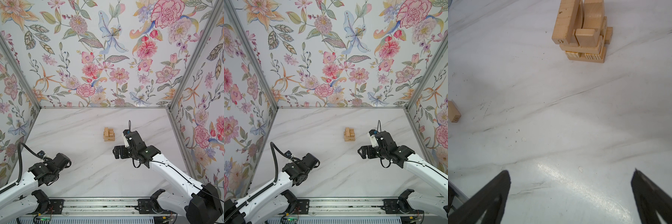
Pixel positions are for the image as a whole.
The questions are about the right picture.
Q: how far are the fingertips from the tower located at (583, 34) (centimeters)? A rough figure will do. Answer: 18 cm
